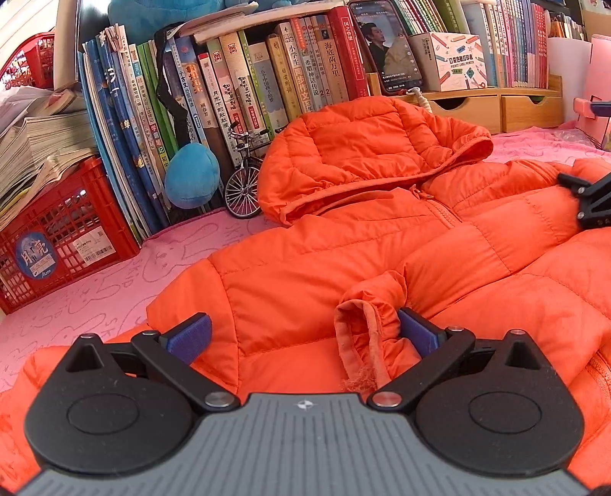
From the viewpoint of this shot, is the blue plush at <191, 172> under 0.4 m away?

Yes.

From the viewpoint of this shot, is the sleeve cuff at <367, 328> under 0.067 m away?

No.

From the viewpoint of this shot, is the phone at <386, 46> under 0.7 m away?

Yes.

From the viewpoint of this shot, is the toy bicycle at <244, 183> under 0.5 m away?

Yes.

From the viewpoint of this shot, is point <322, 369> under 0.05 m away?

No.

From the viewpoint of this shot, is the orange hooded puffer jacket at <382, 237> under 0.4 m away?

Yes.

